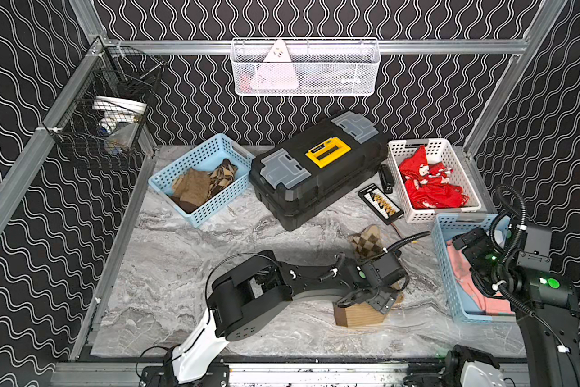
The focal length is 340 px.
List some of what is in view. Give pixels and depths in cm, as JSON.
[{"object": "red white striped sock", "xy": [430, 195], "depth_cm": 100.1}, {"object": "brown sock", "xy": [190, 189], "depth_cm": 100.5}, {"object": "red santa sock", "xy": [416, 175], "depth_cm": 103.4}, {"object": "tan argyle sock", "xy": [224, 175], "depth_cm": 106.4}, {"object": "black stapler", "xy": [386, 177], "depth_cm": 110.2}, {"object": "black toolbox yellow handle", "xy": [284, 178], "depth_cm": 90.9}]
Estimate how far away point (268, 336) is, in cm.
82.7
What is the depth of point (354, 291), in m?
0.624
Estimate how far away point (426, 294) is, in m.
0.893
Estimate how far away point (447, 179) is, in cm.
107.0
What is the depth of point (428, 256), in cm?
96.0
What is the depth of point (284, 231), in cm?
101.1
